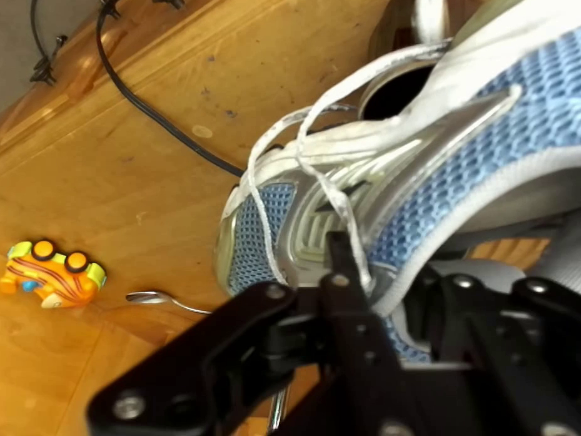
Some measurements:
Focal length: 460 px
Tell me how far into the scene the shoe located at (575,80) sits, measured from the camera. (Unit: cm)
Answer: 12.9 cm
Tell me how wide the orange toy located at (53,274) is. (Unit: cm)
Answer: 7.6 cm
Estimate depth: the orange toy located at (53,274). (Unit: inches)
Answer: 23.4 in
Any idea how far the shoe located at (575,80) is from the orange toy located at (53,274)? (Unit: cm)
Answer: 60.8 cm
